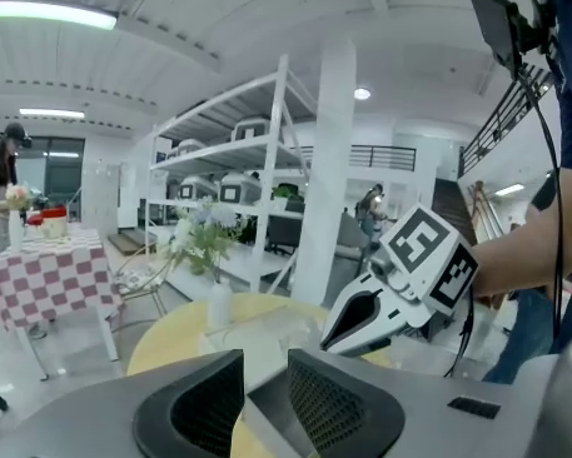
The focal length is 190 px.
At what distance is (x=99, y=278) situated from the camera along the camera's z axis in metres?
0.704

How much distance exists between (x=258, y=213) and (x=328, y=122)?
89.5cm

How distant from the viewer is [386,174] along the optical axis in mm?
6310

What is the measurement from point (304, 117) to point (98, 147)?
16.169ft

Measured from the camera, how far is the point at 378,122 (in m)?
6.185

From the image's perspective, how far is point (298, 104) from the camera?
4.443ft

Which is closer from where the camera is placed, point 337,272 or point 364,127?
point 337,272

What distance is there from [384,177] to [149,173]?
6781 millimetres

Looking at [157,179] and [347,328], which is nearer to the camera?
[347,328]

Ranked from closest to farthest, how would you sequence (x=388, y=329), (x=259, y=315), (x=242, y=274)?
(x=388, y=329) < (x=259, y=315) < (x=242, y=274)

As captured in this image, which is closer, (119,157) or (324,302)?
(324,302)

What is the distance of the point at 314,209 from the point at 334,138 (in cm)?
54.6

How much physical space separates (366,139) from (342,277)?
6266 mm

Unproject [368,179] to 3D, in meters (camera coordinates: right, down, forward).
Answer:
(2.935, -1.794, 6.610)

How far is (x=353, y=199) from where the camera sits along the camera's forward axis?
7.116 meters

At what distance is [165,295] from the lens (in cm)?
167.4

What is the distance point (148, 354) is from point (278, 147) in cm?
120.7

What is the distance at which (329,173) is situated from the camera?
137.1 centimetres

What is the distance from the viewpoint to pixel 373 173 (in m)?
6.546

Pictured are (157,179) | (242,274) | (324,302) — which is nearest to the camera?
(242,274)

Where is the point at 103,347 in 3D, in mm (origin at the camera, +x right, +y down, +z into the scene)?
(-1312, 819, 829)

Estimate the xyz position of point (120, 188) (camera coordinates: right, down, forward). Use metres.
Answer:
(-4.012, -1.159, 3.694)

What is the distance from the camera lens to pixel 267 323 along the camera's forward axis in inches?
14.56
